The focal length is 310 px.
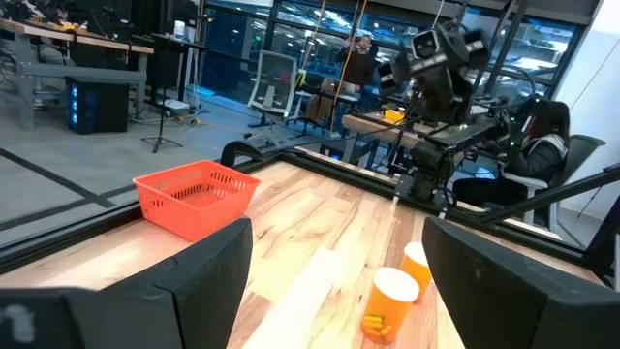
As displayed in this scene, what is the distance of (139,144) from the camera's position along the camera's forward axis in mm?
2886

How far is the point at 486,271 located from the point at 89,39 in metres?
2.897

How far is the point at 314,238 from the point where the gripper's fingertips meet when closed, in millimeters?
386

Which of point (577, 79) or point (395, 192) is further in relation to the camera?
point (577, 79)

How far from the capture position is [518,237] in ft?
2.238

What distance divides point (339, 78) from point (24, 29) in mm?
2566

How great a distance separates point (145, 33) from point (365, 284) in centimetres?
364.2

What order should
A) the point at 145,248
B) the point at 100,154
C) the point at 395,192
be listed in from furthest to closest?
the point at 100,154, the point at 395,192, the point at 145,248

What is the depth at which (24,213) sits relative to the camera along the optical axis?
1.599 m

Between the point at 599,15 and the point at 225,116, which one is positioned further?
the point at 225,116

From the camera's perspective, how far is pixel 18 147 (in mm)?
2243

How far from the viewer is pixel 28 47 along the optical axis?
8.131ft

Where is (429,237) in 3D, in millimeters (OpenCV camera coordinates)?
(38, 19, 101)

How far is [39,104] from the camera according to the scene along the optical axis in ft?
10.046

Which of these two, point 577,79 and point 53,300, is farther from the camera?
point 577,79

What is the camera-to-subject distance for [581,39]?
9.861ft

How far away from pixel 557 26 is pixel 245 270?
4.120 m

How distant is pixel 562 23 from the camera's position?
303.7cm

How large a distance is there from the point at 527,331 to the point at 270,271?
35.0 centimetres

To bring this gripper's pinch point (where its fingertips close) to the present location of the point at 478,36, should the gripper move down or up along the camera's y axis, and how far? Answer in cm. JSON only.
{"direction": "up", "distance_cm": 25.3}

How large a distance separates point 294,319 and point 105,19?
329.9 centimetres

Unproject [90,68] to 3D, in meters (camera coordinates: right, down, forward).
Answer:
(-2.051, -1.011, 2.871)

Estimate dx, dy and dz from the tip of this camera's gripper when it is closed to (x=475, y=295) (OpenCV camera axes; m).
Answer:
(0.030, 0.010, -0.032)

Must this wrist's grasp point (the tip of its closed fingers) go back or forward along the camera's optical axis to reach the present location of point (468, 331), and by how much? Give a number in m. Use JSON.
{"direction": "back", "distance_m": 0.029}

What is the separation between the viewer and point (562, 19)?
3.026m

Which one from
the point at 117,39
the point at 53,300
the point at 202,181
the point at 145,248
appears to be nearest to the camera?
the point at 53,300

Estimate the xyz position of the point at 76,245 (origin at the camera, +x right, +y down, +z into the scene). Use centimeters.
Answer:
(-25.9, 7.5, 34.0)
